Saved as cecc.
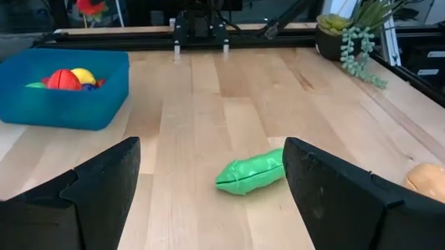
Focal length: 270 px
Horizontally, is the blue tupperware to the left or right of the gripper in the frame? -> left
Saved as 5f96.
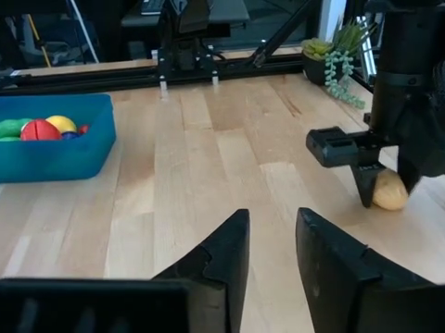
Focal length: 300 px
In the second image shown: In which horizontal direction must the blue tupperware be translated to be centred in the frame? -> right
